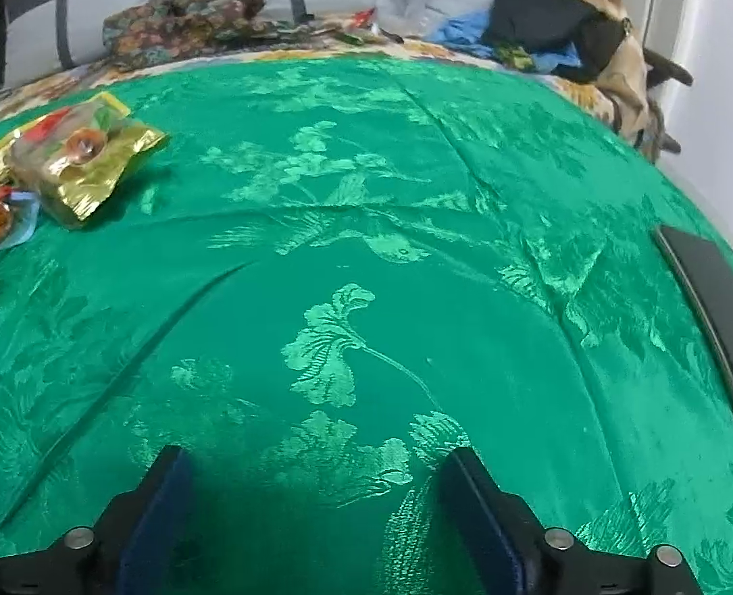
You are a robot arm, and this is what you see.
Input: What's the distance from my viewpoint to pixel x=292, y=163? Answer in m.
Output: 0.242 metres
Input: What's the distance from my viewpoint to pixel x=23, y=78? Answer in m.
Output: 0.818 metres
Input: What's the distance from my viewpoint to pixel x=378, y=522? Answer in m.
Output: 0.106 metres
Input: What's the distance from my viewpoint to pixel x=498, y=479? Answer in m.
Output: 0.117 metres
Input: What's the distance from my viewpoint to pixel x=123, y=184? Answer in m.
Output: 0.222 metres
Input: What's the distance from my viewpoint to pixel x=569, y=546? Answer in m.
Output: 0.065 metres
